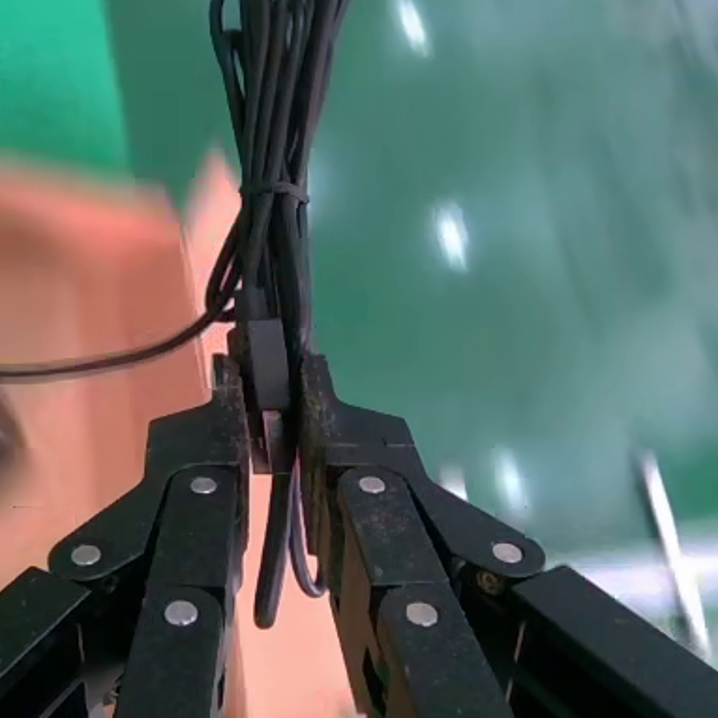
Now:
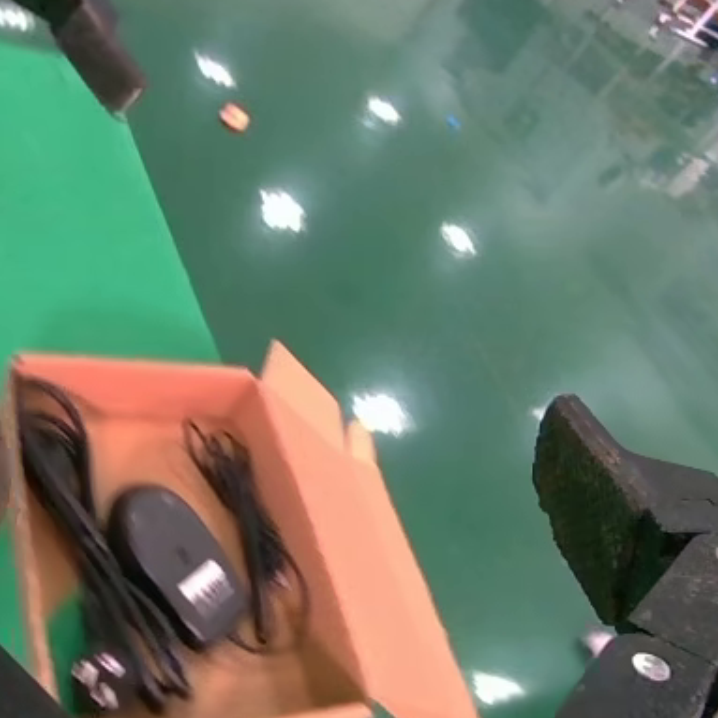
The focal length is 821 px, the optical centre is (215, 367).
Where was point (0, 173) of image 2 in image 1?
out of view
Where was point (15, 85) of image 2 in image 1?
out of view
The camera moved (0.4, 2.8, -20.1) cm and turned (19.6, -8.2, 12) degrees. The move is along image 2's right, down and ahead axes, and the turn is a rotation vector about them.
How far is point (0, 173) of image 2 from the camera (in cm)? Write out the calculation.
Same point in image 1: out of view, so can't triangulate
Depth ≈ 72.9 cm
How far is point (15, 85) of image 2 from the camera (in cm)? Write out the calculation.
Same point in image 1: out of view, so can't triangulate
Depth ≈ 83.6 cm
